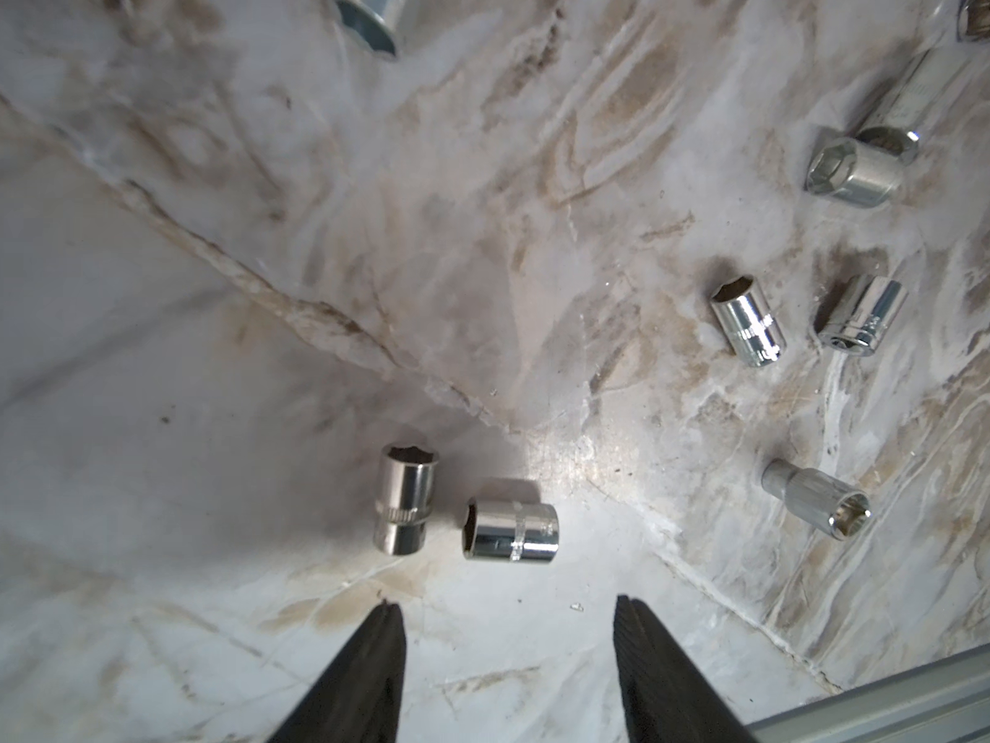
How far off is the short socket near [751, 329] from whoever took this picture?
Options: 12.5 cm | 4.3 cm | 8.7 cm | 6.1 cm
12.5 cm
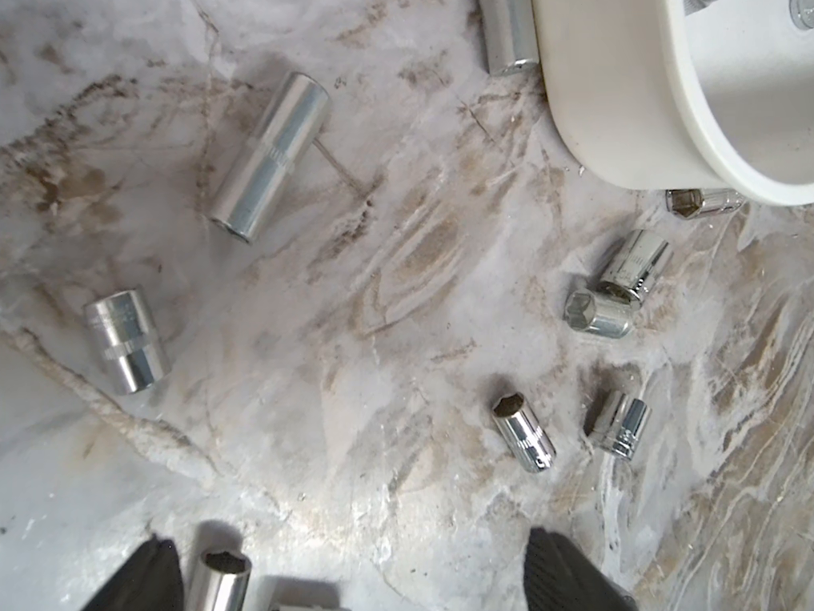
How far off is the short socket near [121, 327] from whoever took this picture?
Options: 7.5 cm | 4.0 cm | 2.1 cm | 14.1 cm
14.1 cm
